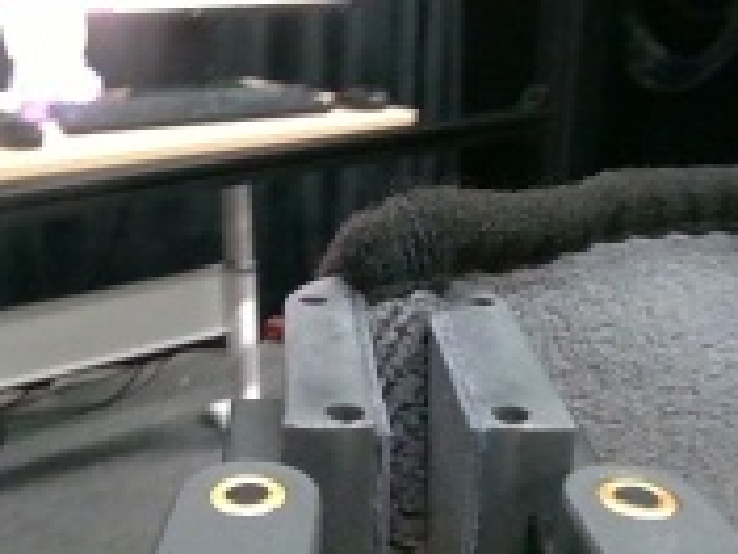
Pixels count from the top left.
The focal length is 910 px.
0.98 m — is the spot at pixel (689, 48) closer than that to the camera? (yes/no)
no
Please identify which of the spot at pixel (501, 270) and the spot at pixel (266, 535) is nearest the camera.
the spot at pixel (266, 535)
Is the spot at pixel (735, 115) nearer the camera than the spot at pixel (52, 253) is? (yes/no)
yes
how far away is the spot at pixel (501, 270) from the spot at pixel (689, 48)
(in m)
1.46 m
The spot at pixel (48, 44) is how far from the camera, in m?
1.45 m
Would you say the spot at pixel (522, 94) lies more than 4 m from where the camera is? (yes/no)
no
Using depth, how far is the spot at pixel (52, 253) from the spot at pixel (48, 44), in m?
0.64 m
